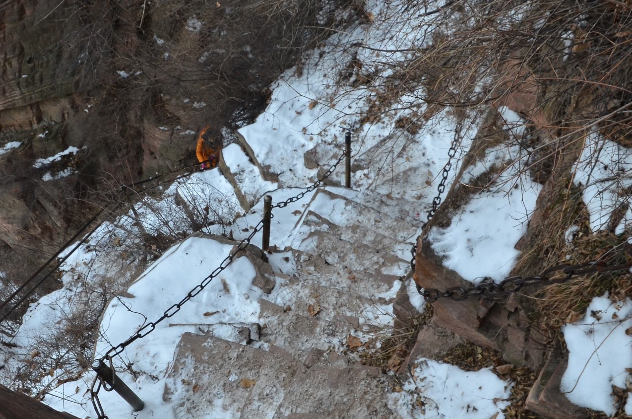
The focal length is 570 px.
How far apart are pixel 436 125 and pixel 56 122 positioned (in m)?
7.67

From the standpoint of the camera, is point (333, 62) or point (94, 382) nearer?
point (94, 382)

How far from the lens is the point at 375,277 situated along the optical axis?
5664 millimetres

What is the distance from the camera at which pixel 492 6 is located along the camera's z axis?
3884mm

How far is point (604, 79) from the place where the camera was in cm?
359

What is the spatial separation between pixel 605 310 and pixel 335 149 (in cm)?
574

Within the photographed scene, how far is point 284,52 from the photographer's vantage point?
10244 millimetres

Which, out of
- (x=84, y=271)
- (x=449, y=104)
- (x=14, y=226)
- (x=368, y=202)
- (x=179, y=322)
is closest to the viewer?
(x=449, y=104)

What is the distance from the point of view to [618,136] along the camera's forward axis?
357 centimetres

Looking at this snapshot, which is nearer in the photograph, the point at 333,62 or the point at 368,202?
the point at 368,202

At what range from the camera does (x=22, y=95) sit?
399 inches

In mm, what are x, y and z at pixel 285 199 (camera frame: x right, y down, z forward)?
(-437, -128, 8157)

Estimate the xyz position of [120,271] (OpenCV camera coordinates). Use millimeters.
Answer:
(-3073, 975, 8782)

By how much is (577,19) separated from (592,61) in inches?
10.9

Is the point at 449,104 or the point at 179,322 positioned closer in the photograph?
the point at 449,104

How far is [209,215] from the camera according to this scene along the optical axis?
8.32 m

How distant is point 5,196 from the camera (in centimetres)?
1137

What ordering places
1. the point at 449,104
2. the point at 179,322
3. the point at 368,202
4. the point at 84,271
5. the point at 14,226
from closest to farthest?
1. the point at 449,104
2. the point at 179,322
3. the point at 368,202
4. the point at 84,271
5. the point at 14,226

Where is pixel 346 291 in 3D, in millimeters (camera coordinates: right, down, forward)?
(290, 809, 5586)

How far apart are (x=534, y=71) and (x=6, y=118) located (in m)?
9.94

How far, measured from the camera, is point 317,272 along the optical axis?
19.7ft

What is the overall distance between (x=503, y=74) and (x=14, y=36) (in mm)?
8659

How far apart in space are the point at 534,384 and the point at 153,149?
9.51 metres
